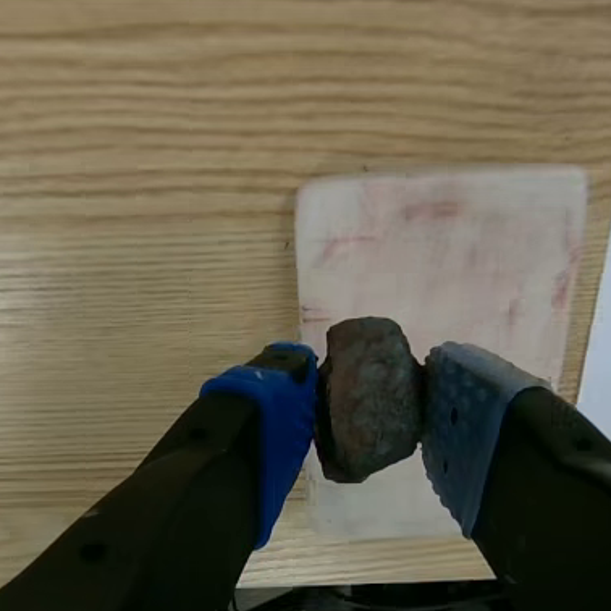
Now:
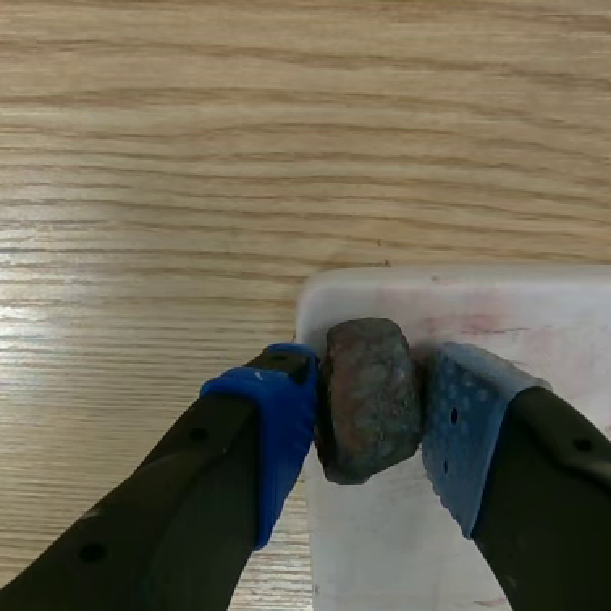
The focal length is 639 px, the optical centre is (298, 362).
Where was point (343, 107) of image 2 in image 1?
[323, 36]
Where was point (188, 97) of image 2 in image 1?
[193, 30]
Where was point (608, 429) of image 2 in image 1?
[551, 303]
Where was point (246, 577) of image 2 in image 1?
hidden
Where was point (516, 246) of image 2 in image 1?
[467, 152]
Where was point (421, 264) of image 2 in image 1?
[390, 172]
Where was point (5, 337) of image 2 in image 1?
[22, 262]
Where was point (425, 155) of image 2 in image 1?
[391, 76]
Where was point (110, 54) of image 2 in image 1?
out of view
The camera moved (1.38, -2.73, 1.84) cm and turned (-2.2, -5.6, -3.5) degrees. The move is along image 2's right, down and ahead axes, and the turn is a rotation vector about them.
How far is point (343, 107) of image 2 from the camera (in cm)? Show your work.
In image 1: (323, 36)
Lens distortion: small
Corrected for the turn = (323, 36) rotated by (2.2, 5.6, 3.5) degrees = (408, 5)
Disparity in y = 5 - 107 = -102 px
Pixels from centre = 5 - 362 = -357 px
Depth = (focal length * move down - pixels from centre * move ahead) / disparity = (639 * (-2.73) - (-357) * 1.84) / (-102) = (-1744.47 - (-656.88)) / (-102) = -1087.59 / (-102) = 10.7 cm
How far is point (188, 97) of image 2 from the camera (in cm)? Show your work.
In image 1: (193, 30)
Lens distortion: small
Corrected for the turn = (193, 30) rotated by (2.2, 5.6, 3.5) degrees = (276, -2)
Disparity in y = -2 - 97 = -99 px
Pixels from centre = -2 - 362 = -364 px
Depth = (focal length * move down - pixels from centre * move ahead) / disparity = (639 * (-2.73) - (-364) * 1.84) / (-99) = (-1744.47 - (-669.76)) / (-99) = -1074.71 / (-99) = 10.9 cm
